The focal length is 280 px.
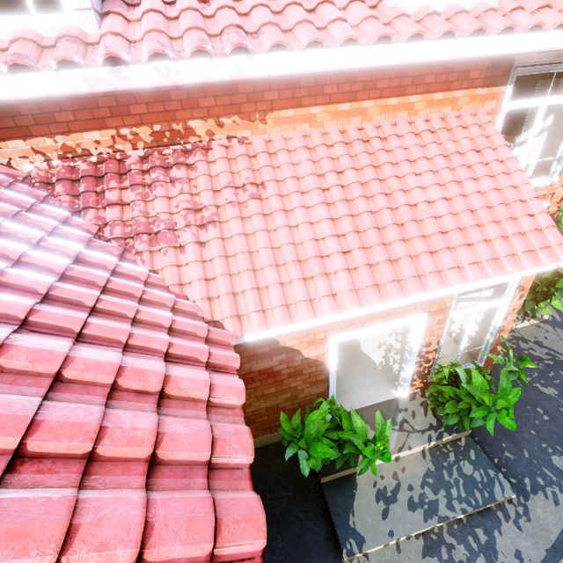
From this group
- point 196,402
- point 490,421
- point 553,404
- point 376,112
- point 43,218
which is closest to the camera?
point 196,402

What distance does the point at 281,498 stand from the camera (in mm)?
4934

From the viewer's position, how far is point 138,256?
3854 mm

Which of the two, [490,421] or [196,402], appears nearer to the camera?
[196,402]

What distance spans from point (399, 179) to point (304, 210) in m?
1.78

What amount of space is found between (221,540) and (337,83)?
576cm

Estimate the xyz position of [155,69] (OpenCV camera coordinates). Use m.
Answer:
(-1.56, -2.63, 3.48)

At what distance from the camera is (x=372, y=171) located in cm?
462

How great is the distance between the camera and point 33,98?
3.76 meters

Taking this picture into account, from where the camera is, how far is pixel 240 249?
3.99m

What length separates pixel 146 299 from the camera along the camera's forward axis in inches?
132

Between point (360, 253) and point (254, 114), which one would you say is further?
point (254, 114)

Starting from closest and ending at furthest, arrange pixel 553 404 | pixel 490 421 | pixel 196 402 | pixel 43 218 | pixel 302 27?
pixel 196 402
pixel 43 218
pixel 302 27
pixel 490 421
pixel 553 404

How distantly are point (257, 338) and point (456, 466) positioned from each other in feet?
14.4

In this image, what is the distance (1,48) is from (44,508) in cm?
486

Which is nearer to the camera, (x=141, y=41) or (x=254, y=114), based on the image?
(x=141, y=41)

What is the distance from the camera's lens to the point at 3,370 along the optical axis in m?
1.96

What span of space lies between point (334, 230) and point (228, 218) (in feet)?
5.24

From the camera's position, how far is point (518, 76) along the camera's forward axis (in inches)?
210

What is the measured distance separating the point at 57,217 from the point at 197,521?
12.7ft

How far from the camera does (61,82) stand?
3342mm

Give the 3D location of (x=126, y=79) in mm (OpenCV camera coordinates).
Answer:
(-1913, -2488, 3469)

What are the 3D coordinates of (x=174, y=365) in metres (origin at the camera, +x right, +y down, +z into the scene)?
(-1.06, 0.84, 2.80)
